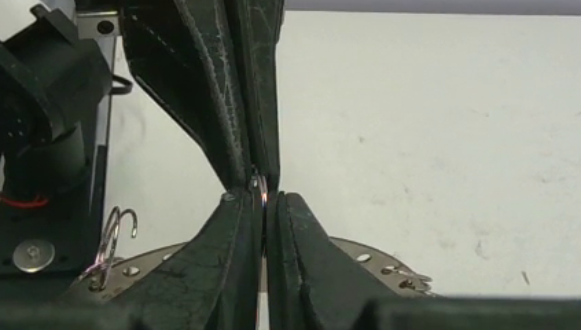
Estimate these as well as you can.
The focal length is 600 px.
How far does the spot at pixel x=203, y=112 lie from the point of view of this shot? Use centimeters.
17.5cm, roughly.
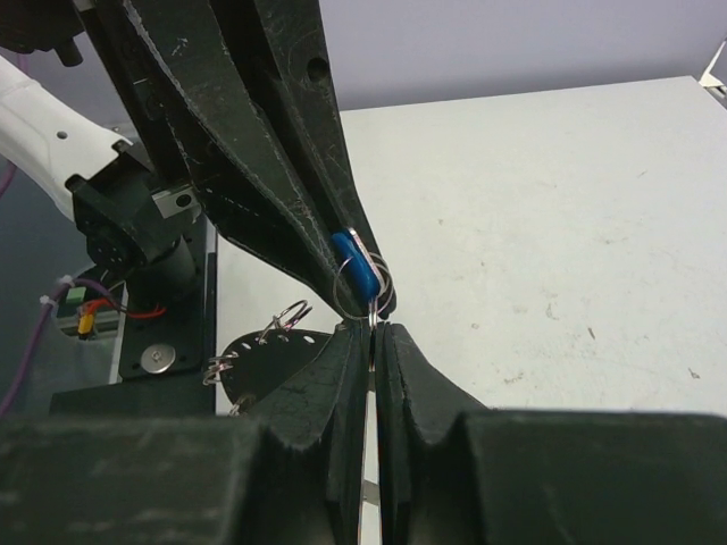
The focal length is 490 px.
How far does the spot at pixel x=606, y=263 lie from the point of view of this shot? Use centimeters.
50.6cm, roughly.
